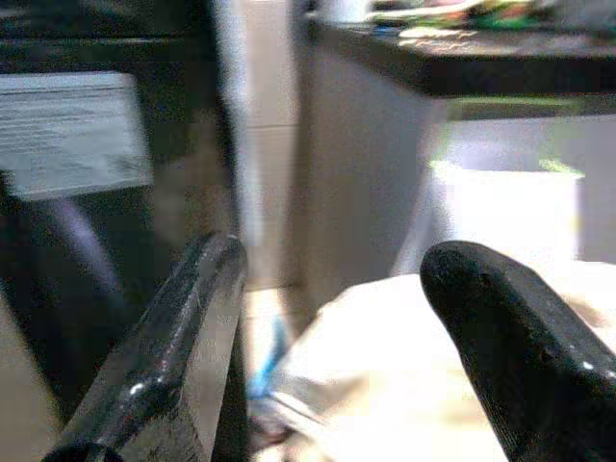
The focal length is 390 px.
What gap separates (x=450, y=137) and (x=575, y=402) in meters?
0.47

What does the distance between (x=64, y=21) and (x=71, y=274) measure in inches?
4.88

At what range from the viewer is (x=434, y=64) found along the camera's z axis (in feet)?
1.41

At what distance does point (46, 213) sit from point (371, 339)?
0.592ft

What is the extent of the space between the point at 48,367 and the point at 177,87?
179 mm

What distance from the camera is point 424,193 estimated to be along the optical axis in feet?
1.60

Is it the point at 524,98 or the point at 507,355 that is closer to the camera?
the point at 507,355

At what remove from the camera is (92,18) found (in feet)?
0.52

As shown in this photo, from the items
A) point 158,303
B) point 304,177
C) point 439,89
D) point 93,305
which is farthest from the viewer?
point 304,177

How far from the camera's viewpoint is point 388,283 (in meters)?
0.28

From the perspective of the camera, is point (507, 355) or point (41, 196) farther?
point (41, 196)

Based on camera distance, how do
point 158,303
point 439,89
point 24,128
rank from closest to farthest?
point 158,303, point 24,128, point 439,89

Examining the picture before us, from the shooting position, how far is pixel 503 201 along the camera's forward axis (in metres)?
0.46

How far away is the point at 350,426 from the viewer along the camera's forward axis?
182 millimetres

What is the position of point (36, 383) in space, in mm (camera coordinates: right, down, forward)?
(-157, 92, 228)

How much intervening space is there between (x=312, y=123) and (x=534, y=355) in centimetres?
88.6

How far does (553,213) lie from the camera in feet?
1.54

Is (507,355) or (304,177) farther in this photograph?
(304,177)

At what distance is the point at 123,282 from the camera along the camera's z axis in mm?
226

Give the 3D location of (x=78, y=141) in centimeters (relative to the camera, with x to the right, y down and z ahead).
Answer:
(-10.1, -3.8, 17.5)

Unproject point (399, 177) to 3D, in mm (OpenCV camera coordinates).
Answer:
(124, -63, 507)

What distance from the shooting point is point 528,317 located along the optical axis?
0.07 m

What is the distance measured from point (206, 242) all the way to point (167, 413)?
0.04 m
